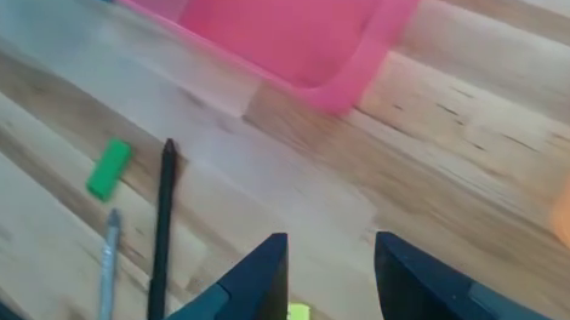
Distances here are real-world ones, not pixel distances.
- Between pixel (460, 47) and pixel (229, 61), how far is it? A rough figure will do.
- 16 centimeters.
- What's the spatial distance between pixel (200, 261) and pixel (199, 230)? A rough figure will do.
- 2 centimeters.
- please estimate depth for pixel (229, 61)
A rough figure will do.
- 31 centimeters.
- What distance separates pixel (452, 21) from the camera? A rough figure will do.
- 26 centimeters.
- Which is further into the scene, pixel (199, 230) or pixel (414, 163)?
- Pixel (199, 230).
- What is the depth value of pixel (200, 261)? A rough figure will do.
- 28 centimeters.
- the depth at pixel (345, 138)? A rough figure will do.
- 26 centimeters.
